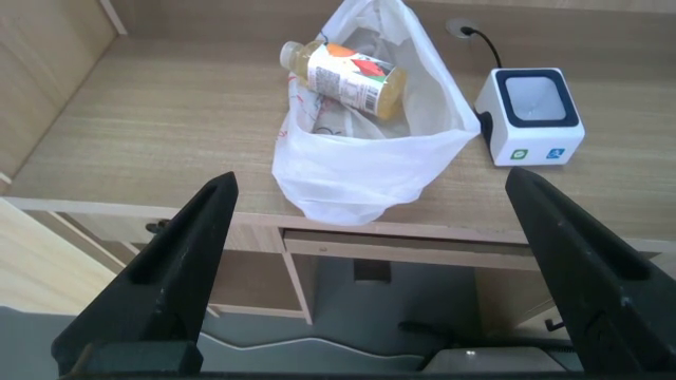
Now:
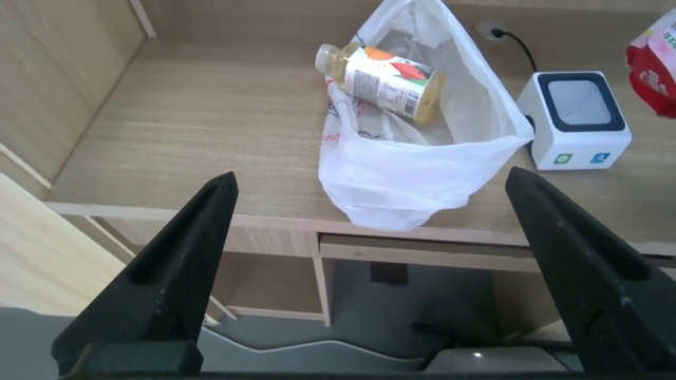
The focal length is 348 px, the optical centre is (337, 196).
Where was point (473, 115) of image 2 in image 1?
[430, 111]
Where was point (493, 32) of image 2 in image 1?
[463, 30]
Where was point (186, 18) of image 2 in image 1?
[158, 16]
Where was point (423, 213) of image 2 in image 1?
[375, 208]
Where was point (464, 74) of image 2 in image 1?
[421, 70]
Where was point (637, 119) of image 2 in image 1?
[598, 116]
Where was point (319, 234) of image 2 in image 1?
[282, 230]
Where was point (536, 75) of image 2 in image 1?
[494, 71]
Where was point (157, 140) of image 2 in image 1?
[121, 137]
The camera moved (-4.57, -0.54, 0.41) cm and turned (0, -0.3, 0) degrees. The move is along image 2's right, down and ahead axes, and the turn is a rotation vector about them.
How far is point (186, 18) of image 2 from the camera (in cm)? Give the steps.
Match in image 1: (158, 16)
Lens distortion: small
With the camera's turn undone = (158, 16) rotated by (0, 0.3, 0) degrees = (160, 16)
Parallax in x = 160 - 186 = -26 px
Pixels from centre = 160 - 337 = -177 px
Depth = (focal length × move right - pixels from centre × move ahead) / parallax = (348 × (-4.57) - (-177) × 0.41) / (-26) = (-1590.36 - (-72.57)) / (-26) = -1517.79 / (-26) = 58.4 cm
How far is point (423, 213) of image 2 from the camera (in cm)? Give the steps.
Match in image 1: (375, 208)
Lens distortion: small
With the camera's turn undone = (375, 208) rotated by (0, 0.3, 0) degrees = (377, 208)
Parallax in x = 377 - 423 = -46 px
Pixels from centre = 377 - 337 = 40 px
Depth = (focal length × move right - pixels from centre × move ahead) / parallax = (348 × (-4.57) - 40 × 0.41) / (-46) = (-1590.36 - 16.4) / (-46) = -1606.76 / (-46) = 34.9 cm
